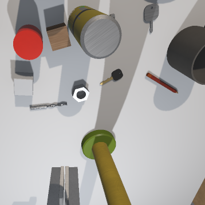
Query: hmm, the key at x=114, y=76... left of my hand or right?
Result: right
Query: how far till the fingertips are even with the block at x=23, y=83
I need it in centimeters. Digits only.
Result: 25.5
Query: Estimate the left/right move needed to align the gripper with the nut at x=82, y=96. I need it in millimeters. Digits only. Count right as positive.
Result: 30
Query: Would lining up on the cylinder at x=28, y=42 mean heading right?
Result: No.
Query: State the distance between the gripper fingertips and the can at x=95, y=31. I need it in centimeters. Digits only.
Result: 17.6
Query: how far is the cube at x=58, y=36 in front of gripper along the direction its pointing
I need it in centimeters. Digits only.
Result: 24.8
